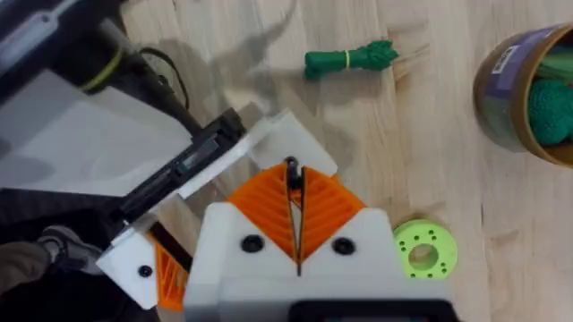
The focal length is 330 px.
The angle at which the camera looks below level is 76°.
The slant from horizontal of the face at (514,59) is 85°.
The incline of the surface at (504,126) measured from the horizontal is 83°.
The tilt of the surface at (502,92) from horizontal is 86°.
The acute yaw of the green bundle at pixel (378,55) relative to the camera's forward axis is 80°.
